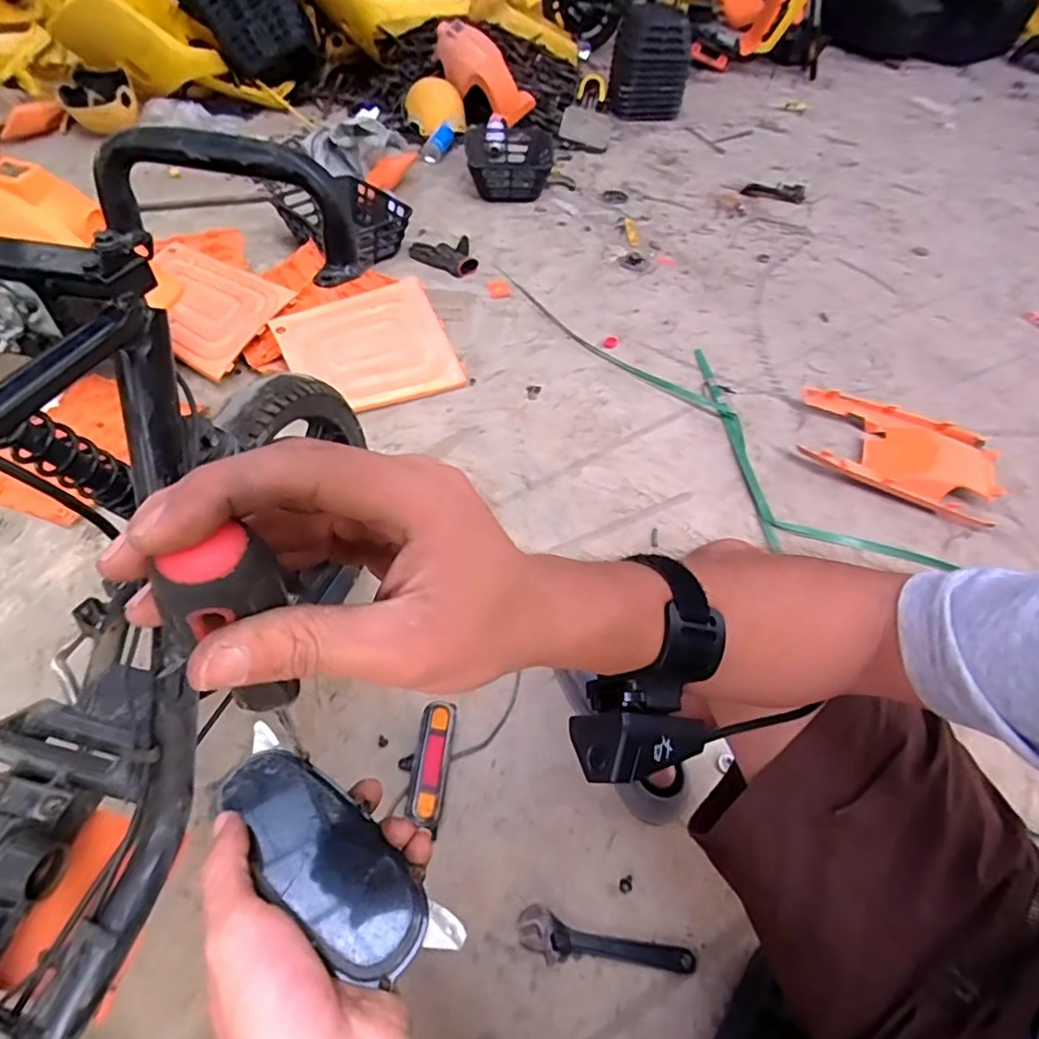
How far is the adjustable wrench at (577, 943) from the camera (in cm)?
63.8
